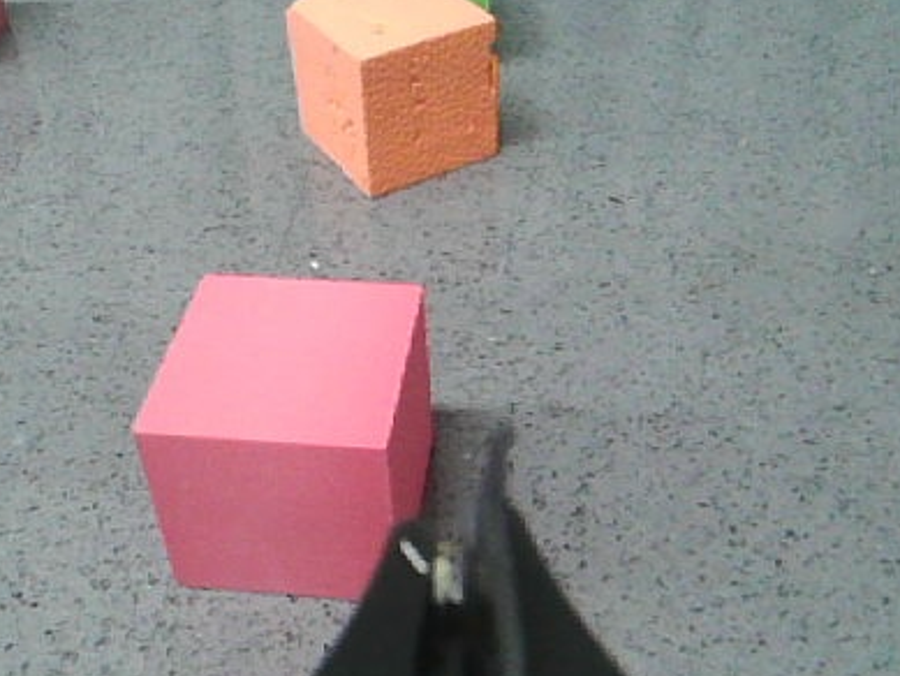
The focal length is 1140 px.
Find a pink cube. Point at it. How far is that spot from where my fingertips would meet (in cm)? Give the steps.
Where the fingertips would meet: pixel (466, 605), depth ≈ 11.7 cm
Pink cube: pixel (283, 429), depth ≈ 26.8 cm
Forward = object depth - fingertip depth = 26.8 - 11.7 = 15.1 cm
Right of the fingertips ≈ -3.9 cm
Down from the fingertips ≈ 0.0 cm
Total distance = sqrt(forward^2 + right^2 + down^2) = sqrt(15.1^2 + (-3.9)^2 + 0.0^2) = 15.6 cm
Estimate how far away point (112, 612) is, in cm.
30.2
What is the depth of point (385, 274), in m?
0.41
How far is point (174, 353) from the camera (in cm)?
29.0
